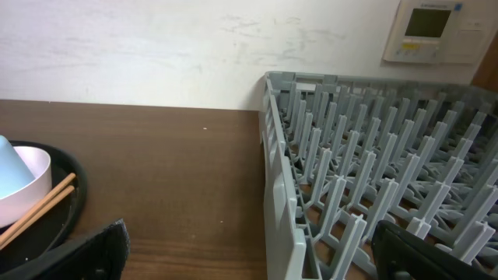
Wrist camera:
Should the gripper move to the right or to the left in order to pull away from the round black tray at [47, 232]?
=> right
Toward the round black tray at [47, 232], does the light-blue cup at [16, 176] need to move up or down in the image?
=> down
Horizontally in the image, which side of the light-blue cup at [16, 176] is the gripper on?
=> right
